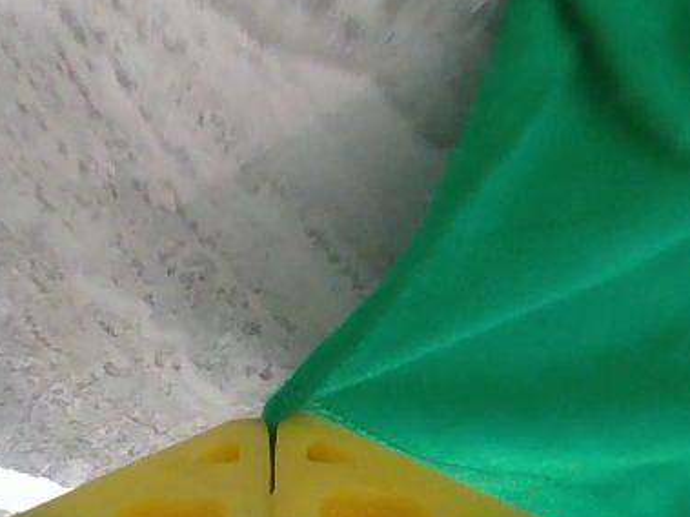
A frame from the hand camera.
Q: Which one is deeper in the image, the green cloth at <652, 208> or the surface at <188, 0>?
A: The green cloth at <652, 208> is farther.
Q: Which one is deeper in the image, the surface at <4, 243> or the surface at <545, 319>?
A: The surface at <545, 319> is farther.
Q: Which one is deeper in the image, the surface at <277, 443> or the surface at <303, 206>?
A: The surface at <303, 206> is farther.
Q: distance camera the surface at <366, 255>
I need it in metres.
A: Roughly 0.146 m from the viewpoint.
Q: How far does the surface at <312, 297> lie from the point of view of this shot in metres?
A: Estimated at 0.143 m.
Q: Tell me the distance between the surface at <188, 0> and the surface at <545, 319>. I need it in metres.
A: I'd say 0.099 m.
Q: How far is the surface at <4, 243> from the green cloth at <652, 208> in metres?
A: About 0.129 m.
